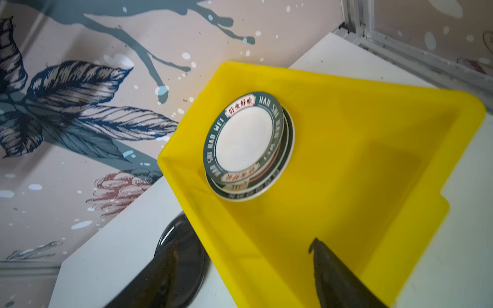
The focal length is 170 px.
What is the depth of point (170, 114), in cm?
41.1
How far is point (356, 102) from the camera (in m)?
0.20
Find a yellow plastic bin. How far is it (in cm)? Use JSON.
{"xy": [355, 145], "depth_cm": 24.4}
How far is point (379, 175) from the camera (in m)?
0.21
